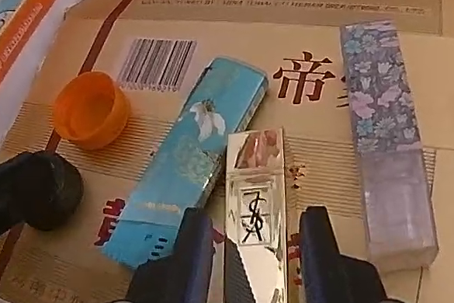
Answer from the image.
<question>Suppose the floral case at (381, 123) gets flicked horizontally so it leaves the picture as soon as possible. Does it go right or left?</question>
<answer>right</answer>
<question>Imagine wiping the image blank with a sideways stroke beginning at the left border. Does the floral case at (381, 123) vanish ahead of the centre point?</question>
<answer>no</answer>
